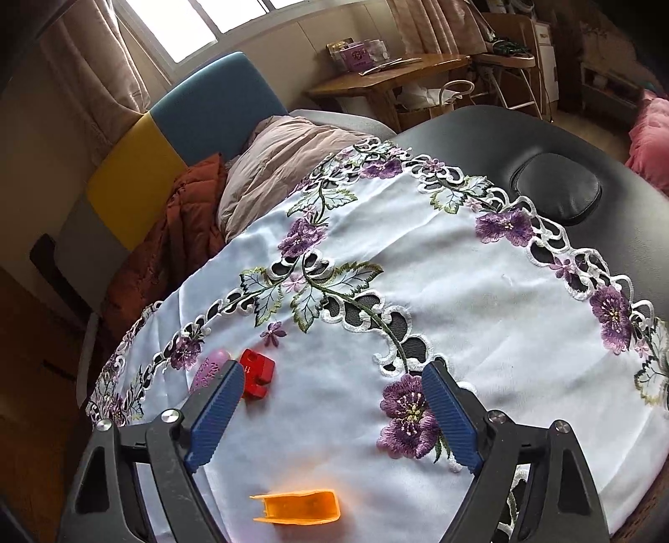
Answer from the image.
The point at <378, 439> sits 0.158 meters from the camera.
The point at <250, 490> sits 0.165 meters from the camera.
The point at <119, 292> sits 0.598 meters from the camera.
